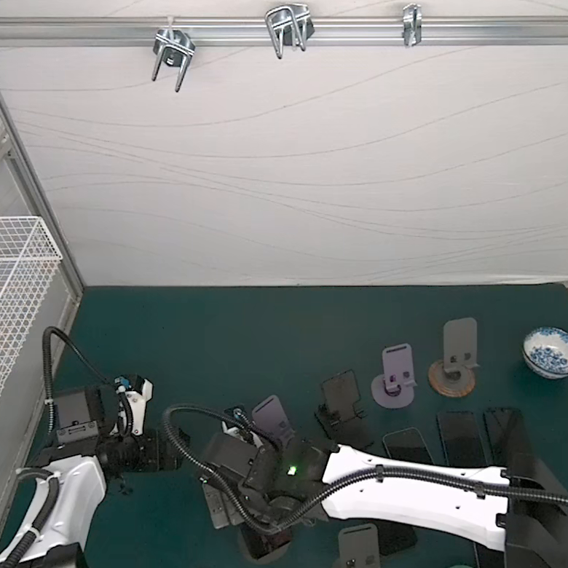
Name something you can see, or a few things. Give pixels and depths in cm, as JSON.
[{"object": "brown round phone stand", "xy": [454, 376], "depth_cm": 107.3}, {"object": "blue white porcelain bowl", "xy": [550, 352], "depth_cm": 110.9}, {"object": "black square phone stand", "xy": [329, 395], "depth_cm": 93.7}, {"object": "lilac phone stand", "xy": [394, 389], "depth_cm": 102.3}, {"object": "dark stand", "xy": [273, 556], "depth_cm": 82.7}]
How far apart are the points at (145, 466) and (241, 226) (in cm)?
56.0
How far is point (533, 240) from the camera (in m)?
1.181
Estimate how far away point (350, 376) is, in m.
0.942
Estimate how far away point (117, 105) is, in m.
0.941
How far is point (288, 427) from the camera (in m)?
0.945
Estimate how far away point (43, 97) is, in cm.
92.8
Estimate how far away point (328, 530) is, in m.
0.548
